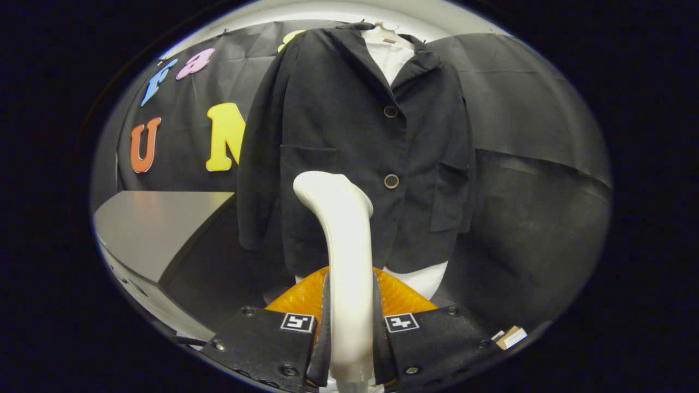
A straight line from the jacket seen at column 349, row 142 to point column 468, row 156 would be 26 cm long.
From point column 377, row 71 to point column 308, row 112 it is 13 cm.
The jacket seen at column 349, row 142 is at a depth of 23 cm.
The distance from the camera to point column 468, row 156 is 31 cm.
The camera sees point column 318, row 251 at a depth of 25 cm.
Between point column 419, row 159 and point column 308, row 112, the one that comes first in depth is point column 308, row 112.
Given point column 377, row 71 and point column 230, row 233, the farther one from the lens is point column 230, row 233.
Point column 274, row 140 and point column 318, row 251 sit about 21 cm from each other.
